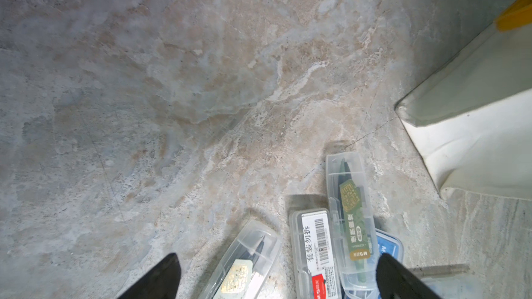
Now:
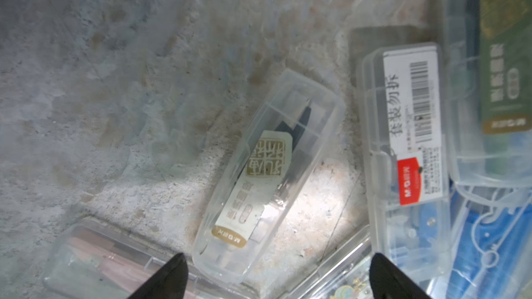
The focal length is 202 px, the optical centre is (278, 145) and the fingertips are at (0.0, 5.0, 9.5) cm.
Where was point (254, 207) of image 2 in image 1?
out of view
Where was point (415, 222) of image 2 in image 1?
out of view
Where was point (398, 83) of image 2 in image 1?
[309, 231]
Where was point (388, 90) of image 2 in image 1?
[304, 234]
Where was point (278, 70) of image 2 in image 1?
[245, 216]
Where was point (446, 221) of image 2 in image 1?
out of view
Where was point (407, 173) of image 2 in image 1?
[317, 284]
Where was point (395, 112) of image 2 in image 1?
[309, 247]
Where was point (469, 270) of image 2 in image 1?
out of view
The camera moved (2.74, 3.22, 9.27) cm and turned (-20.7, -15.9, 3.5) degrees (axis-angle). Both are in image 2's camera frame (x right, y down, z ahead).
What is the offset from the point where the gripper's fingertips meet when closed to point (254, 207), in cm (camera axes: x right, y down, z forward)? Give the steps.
Same point in image 1: out of view, so can't triangulate
Depth ≈ 13.7 cm
Right of the camera ≈ -1.6 cm
Down from the camera ≈ 3.9 cm
Offset = (right, down, depth) - fingertips = (-1.6, 3.9, 13.7) - (0.0, 5.0, 9.5) = (-1.6, -1.1, 4.2) cm
Is that point where the fingertips would close? no
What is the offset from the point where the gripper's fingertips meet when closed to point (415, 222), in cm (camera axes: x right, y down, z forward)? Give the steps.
Same point in image 1: out of view, so can't triangulate
Depth ≈ 11.9 cm
Right of the camera ≈ 8.1 cm
Down from the camera ≈ 4.2 cm
Offset = (right, down, depth) - fingertips = (8.1, 4.2, 11.9) - (0.0, 5.0, 9.5) = (8.1, -0.8, 2.4) cm
Is that point where the fingertips would close? no
